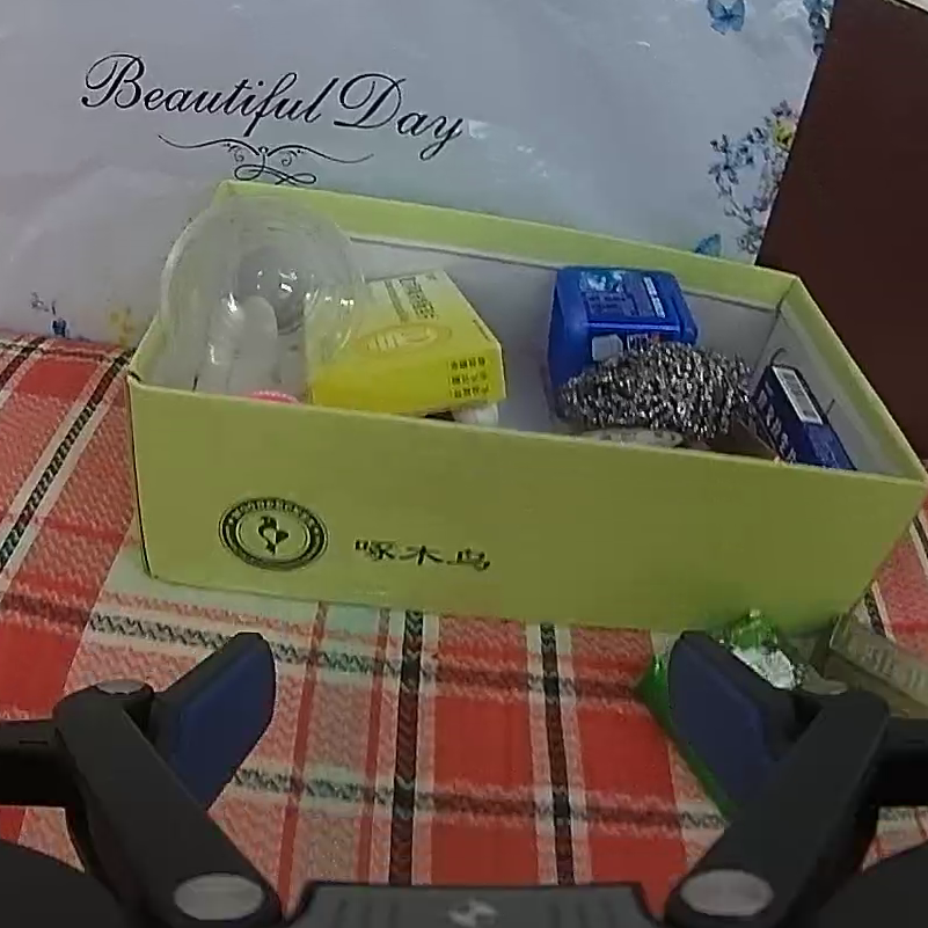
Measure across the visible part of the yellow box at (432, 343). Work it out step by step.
Actual span ≈ 6.1 cm
Edge pixels: (321, 357), (495, 336)
Span in pixels = √((495 - 321)² + (357 - 336)²) = 175 px
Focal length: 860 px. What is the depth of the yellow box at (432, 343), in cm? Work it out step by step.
Depth = focal length · actual span / span in pixels = 860 · 6.1 / 175 = 30.0 cm
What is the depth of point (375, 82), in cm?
34.8
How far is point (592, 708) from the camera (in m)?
0.29
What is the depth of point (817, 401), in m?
0.36
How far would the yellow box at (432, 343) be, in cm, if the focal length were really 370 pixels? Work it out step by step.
Depth = focal length · actual span / span in pixels = 370 · 6.1 / 175 = 12.9 cm
